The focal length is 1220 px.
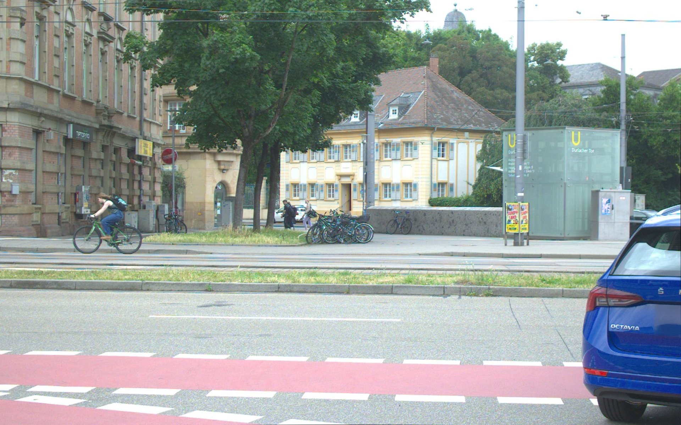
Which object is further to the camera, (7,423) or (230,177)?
(230,177)

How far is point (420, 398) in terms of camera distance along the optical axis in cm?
902

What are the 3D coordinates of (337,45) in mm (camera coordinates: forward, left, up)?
(35246, 27, 4698)

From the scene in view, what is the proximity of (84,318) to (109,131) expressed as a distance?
3392cm

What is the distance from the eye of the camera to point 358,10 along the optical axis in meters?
38.5

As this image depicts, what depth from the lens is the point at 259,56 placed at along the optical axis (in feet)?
114

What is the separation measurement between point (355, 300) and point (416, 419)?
7.92 m

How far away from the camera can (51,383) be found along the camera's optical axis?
960 centimetres

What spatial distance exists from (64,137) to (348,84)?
12753 mm

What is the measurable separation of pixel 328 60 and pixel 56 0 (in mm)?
8966

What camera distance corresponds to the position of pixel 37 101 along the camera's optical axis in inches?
1481

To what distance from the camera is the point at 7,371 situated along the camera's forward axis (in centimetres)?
1019

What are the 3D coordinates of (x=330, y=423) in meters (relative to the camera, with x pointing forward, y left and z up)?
(8.12, 0.05, -1.43)

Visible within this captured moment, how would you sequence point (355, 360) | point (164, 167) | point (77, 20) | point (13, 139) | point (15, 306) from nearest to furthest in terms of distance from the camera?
point (355, 360), point (15, 306), point (13, 139), point (77, 20), point (164, 167)

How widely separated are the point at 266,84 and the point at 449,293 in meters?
22.6

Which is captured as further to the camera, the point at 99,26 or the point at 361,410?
the point at 99,26

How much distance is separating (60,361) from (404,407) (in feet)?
11.8

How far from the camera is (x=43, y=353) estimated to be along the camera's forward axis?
11204 mm

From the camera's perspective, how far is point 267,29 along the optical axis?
121ft

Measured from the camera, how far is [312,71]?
38.7m

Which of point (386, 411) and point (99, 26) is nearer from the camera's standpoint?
point (386, 411)

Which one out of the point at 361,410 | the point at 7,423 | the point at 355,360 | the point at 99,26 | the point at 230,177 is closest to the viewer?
the point at 7,423

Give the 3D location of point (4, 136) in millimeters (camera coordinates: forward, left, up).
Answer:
(36474, 10006, 2140)
